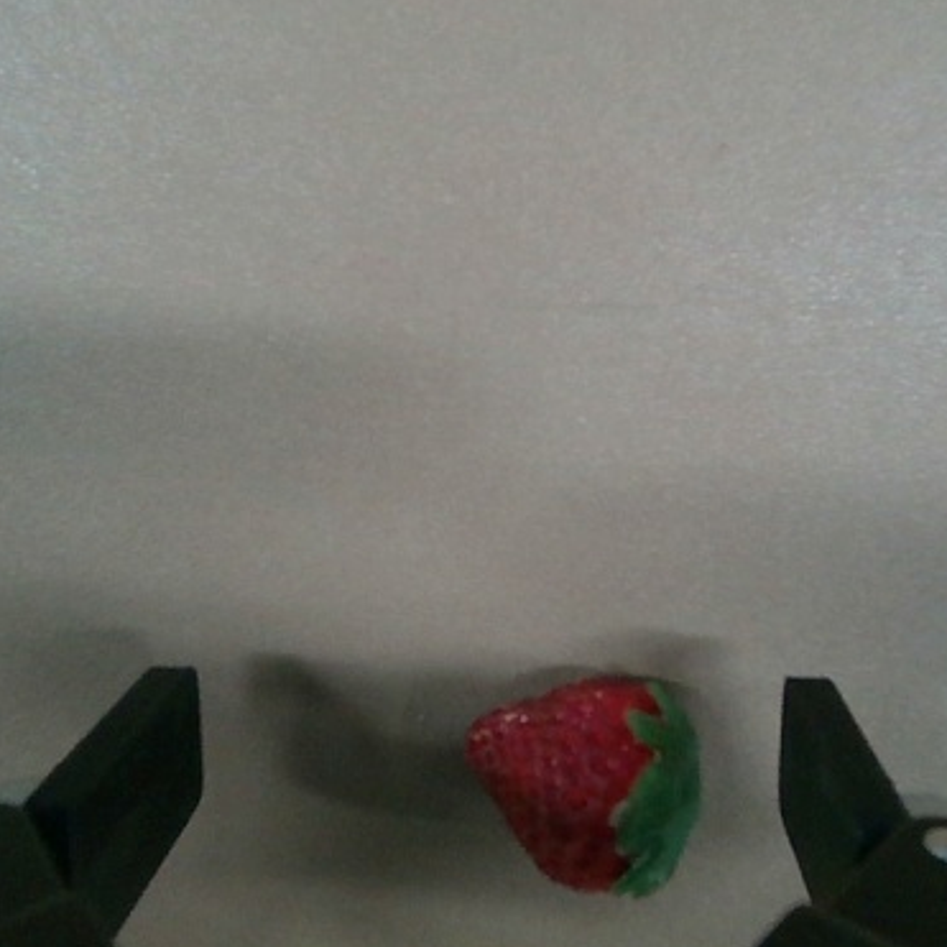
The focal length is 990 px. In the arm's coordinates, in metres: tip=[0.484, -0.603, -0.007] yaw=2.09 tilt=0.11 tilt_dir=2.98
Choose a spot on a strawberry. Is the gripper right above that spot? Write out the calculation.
Strawberry: at (588, 767)
Where the gripper would land: (492, 732)
Offset right in the image: about 0.014 m
Offset up in the image: about 0.001 m
Image right, in the arm's axes = (cos(yaw), sin(yaw)) = (cos(2.09), sin(2.09)) = (-0.496, 0.868)
Image up, in the arm's axes = (-sin(yaw), cos(yaw)) = (-0.868, -0.496)
Move = offset right * image right + offset up * image up = 0.014 * (-0.496, 0.868) + 0.001 * (-0.868, -0.496) = (-0.008, 0.012) m
New position = tip + move = (0.484, -0.603) + (-0.008, 0.012) = (0.476, -0.591) m
Length of the move = sqrt((-0.008)^2 + 0.012^2) = 0.014 m
Lined up (within 0.02 m)? 0.014 < 0.02, so yes
